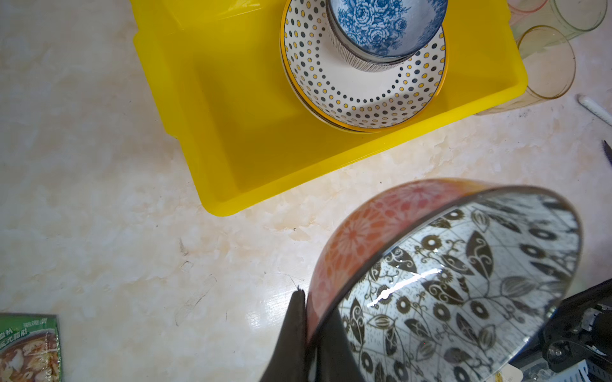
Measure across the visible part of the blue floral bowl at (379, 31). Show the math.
Actual size ~ 9.9 cm
Edge pixels: (331, 35), (434, 35)
Apparent size = 434 - 331 = 103 px
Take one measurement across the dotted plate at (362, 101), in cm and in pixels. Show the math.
Actual size ~ 19.0 cm
Edge pixels: (283, 53), (439, 88)
Apparent size = sqrt((439 - 283)**2 + (88 - 53)**2) = 160 px
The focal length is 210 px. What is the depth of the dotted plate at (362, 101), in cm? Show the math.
Depth = focal length * actual size / apparent size = 210 * 19.0 / 160 = 24.9 cm
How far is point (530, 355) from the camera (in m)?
0.334
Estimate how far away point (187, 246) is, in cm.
27.4
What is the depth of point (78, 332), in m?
0.254
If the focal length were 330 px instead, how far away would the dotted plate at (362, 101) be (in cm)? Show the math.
Depth = focal length * actual size / apparent size = 330 * 19.0 / 160 = 39.2 cm
